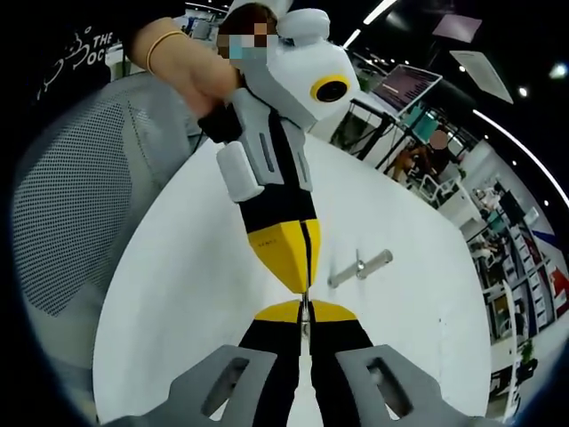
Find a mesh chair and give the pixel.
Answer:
[80, 205]

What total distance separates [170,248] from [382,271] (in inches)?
13.03

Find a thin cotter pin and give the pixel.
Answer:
(305,305)

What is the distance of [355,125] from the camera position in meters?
1.918

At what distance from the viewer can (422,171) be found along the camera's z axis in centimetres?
178.7

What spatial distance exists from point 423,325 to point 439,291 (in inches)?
5.56

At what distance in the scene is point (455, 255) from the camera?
20.56 inches

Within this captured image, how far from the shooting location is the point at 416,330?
25.1 centimetres

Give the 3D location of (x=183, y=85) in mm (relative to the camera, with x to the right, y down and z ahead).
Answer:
(-75, -87, 84)

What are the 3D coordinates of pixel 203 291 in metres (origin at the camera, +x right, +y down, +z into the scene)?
(-0.100, 0.079, 0.174)

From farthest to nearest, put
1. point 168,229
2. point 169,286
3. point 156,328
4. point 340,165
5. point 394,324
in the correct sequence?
point 340,165 → point 394,324 → point 168,229 → point 169,286 → point 156,328

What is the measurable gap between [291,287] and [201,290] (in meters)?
0.124

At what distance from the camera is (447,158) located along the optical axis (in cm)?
157.9

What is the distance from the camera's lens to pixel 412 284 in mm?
318

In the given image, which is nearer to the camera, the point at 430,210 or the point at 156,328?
the point at 156,328

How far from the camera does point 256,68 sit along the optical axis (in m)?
0.082

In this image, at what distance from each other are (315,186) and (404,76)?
0.627 m

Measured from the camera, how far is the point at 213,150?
308 mm

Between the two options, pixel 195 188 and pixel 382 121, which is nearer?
pixel 195 188
